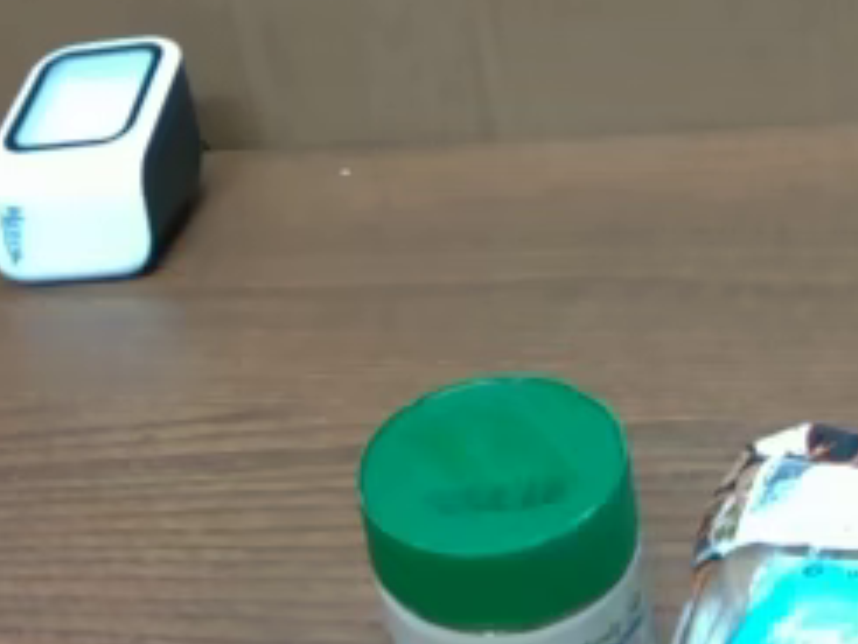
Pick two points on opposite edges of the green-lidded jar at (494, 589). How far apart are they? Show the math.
True span ≈ 5.9 cm
Opposite edges: (385, 605), (642, 568)
Apparent span = √((642 - 385)² + (605 - 568)²) = 260 px
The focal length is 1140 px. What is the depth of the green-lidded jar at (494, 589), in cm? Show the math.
Distance from the camera = focal length × true span / apparent span = 1140 × 5.9 / 260 = 25.9 cm
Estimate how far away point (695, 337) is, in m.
0.45
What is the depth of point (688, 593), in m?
0.33
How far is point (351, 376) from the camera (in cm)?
46.2
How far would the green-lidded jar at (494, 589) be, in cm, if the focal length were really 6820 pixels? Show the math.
Distance from the camera = focal length × true span / apparent span = 6820 × 5.9 / 260 = 154.8 cm
